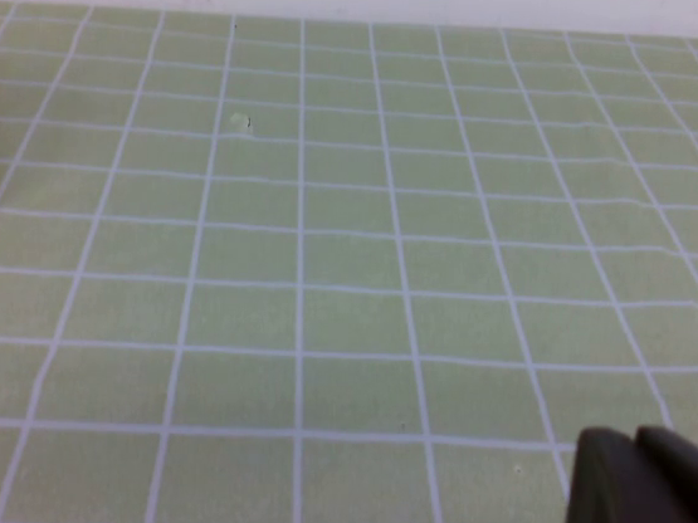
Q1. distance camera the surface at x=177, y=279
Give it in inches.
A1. 13.8 inches from the camera.

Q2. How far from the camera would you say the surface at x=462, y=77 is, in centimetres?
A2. The camera is 54.2 centimetres from the surface at x=462, y=77.

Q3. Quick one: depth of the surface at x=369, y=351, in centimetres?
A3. The camera is 33.4 centimetres from the surface at x=369, y=351.

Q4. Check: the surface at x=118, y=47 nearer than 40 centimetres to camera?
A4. No

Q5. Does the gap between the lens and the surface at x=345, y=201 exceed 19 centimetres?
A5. Yes

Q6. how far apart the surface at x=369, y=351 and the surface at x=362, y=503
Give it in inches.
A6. About 3.0 inches apart.

